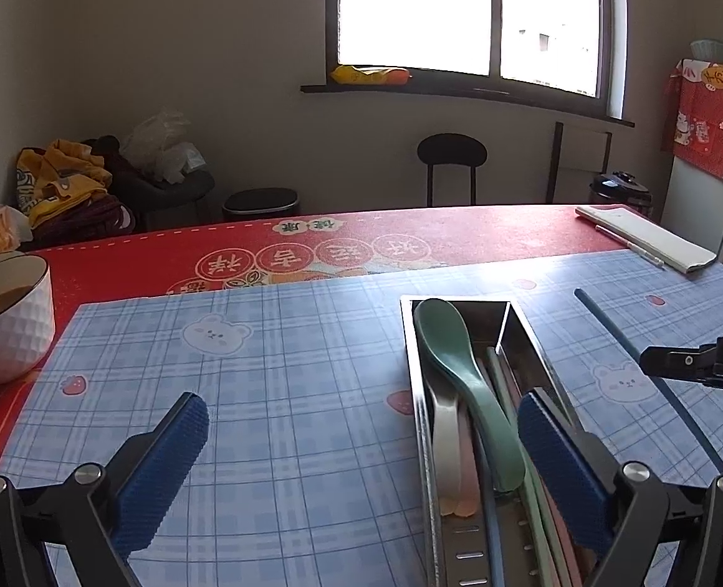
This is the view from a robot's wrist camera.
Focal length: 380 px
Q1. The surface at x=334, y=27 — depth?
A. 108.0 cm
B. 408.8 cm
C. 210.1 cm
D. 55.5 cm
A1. A. 108.0 cm

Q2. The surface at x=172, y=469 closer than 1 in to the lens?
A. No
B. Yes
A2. A. No

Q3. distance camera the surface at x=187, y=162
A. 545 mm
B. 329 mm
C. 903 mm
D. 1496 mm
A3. C. 903 mm

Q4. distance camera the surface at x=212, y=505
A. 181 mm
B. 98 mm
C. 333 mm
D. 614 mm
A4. A. 181 mm

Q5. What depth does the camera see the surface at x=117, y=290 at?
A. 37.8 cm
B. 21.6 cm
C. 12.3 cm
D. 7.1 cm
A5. A. 37.8 cm

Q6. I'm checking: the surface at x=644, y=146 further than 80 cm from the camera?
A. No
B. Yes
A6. B. Yes

